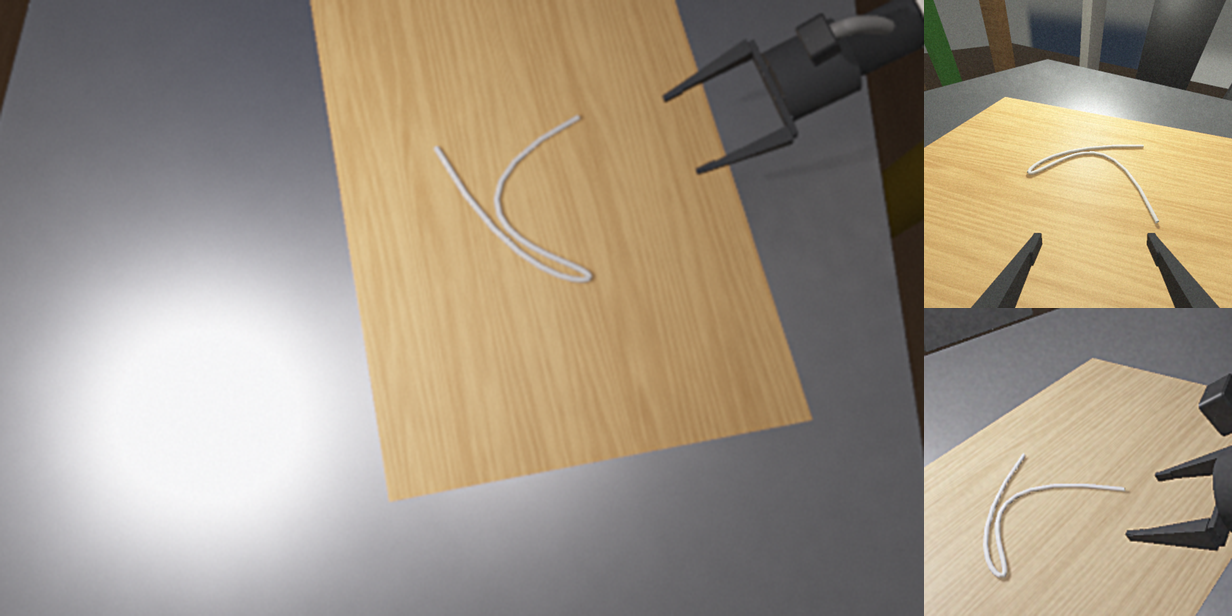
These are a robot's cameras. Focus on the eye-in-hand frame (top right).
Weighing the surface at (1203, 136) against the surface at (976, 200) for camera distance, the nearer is the surface at (976, 200).
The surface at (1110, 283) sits 16.5 cm from the camera.
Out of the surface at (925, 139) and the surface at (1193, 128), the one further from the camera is the surface at (1193, 128).
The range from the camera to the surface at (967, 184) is 25.1 cm.
